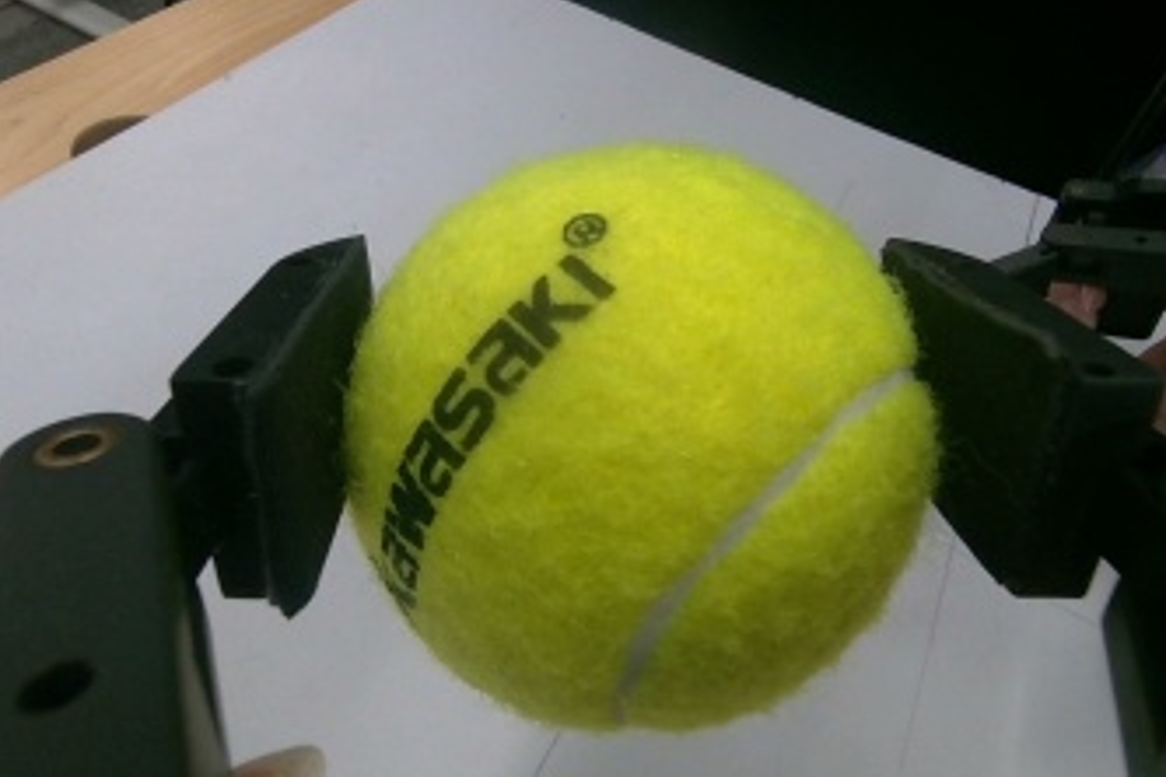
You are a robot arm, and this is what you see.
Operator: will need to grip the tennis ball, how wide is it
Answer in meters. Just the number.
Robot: 0.065
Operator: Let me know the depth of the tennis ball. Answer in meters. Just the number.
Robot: 0.071
